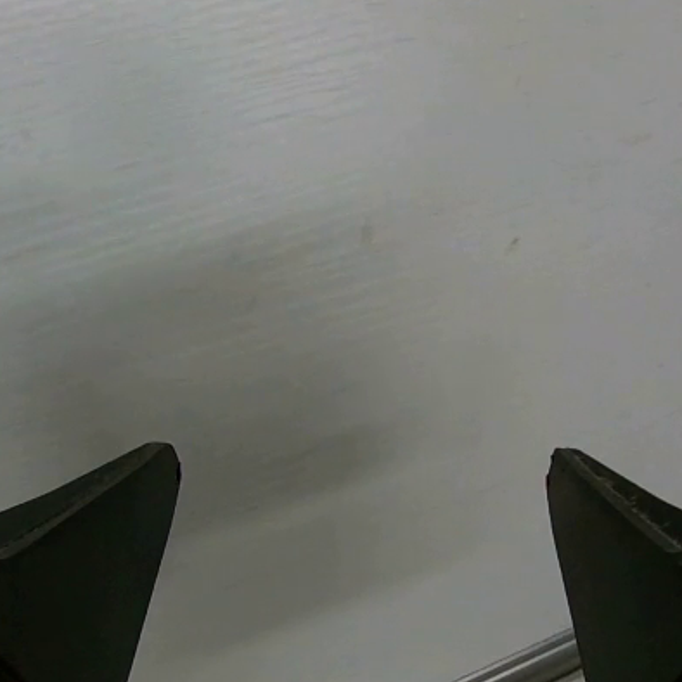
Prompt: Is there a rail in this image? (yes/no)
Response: yes

